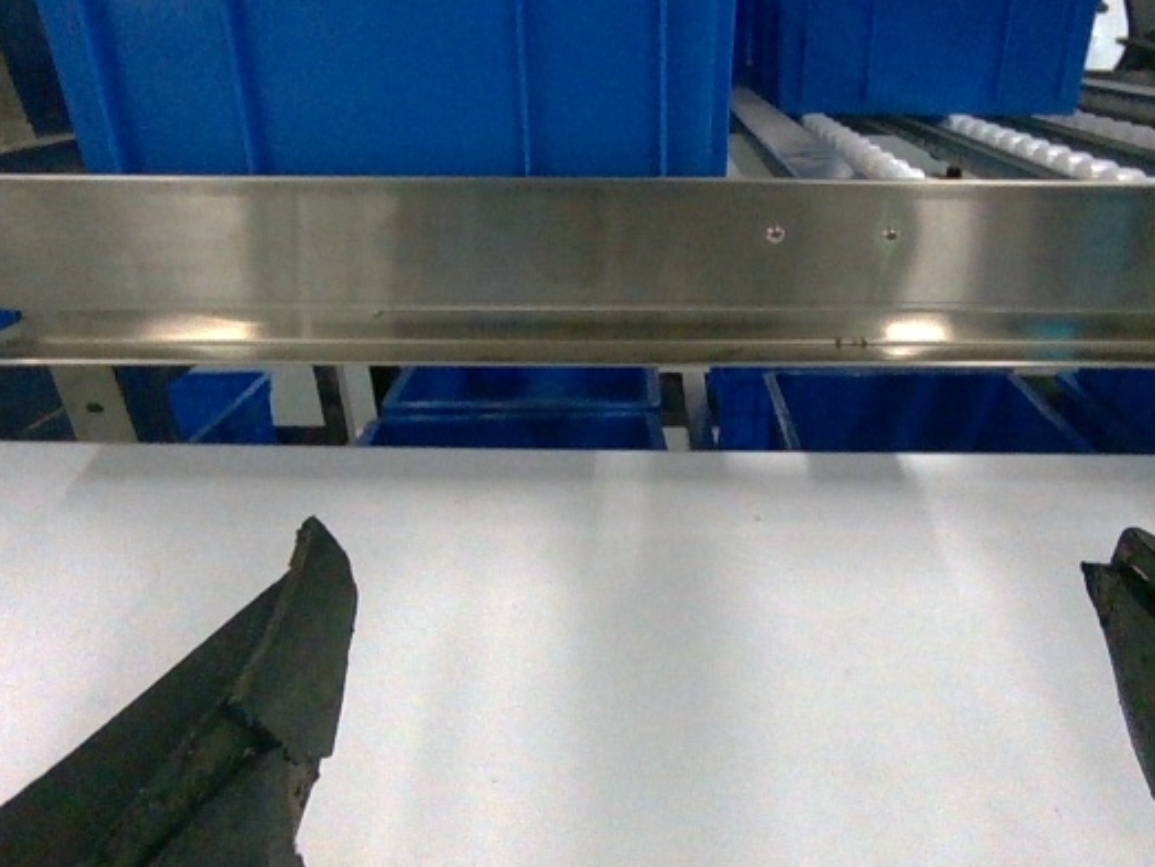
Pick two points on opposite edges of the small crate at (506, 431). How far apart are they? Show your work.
True size ≈ 35.1 cm
Edges: (364, 431), (661, 431)
Apparent size = 661 - 364 = 297 px
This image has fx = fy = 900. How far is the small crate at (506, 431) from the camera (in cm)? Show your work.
Distance = focal length * true size / apparent size = 900 * 35.1 / 297 = 106.4 cm
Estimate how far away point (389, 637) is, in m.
0.42
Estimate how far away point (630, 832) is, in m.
0.34
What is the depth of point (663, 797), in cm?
35.3
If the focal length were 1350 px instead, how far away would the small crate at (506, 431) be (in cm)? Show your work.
Distance = focal length * true size / apparent size = 1350 * 35.1 / 297 = 159.5 cm
